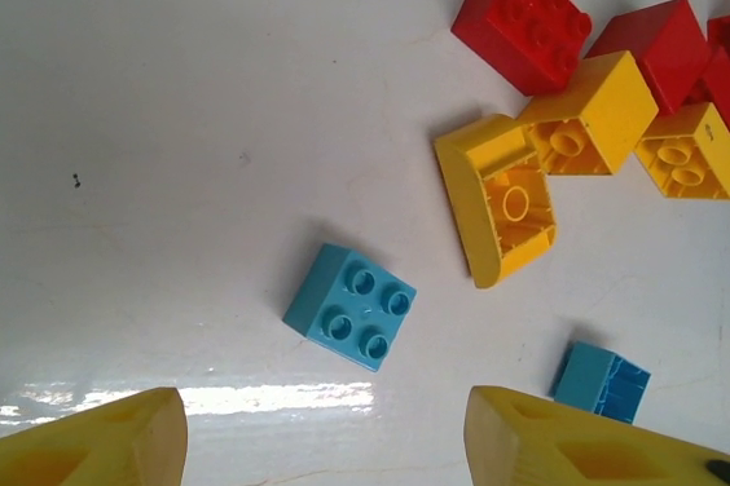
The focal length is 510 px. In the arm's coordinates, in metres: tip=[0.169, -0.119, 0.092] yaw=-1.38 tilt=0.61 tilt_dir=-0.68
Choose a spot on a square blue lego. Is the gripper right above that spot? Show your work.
Square blue lego: at (348, 308)
Going straight down, the gripper lands at: (208, 318)
Gap right in the picture ≈ 0.041 m
Gap up in the picture ≈ 0.003 m
Picture right, in the arm's axes = (cos(yaw), sin(yaw)) = (cos(-1.38), sin(-1.38)) = (0.190, -0.982)
Picture up, in the arm's axes = (-sin(yaw), cos(yaw)) = (0.982, 0.190)
Move = gap right * picture right + gap up * picture up = 0.041 * (0.190, -0.982) + 0.003 * (0.982, 0.190) = (0.011, -0.040) m
New position = tip + move = (0.169, -0.119) + (0.011, -0.040) = (0.180, -0.159) m
Distance to move = sqrt(0.011^2 + (-0.040)^2) = 0.041 m
Lined up (within 0.02 m)? 0.041 >= 0.02, so no
